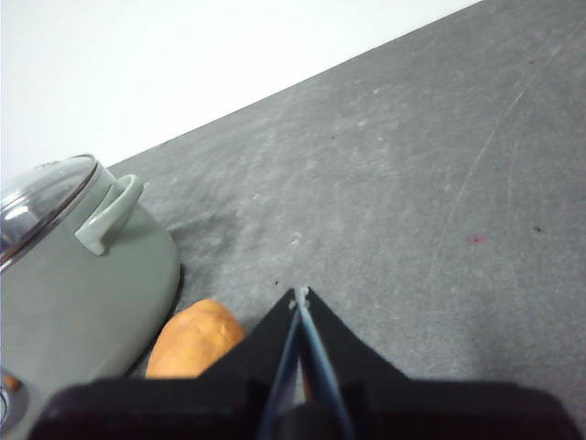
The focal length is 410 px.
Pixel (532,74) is zero centimetres above the table.
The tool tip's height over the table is twelve centimetres.
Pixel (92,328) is six centimetres above the table.
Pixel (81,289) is nine centimetres above the table.
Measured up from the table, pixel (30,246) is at thirteen centimetres.
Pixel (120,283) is seven centimetres above the table.
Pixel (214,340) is five centimetres above the table.
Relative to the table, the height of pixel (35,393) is six centimetres.
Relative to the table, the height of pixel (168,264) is four centimetres.
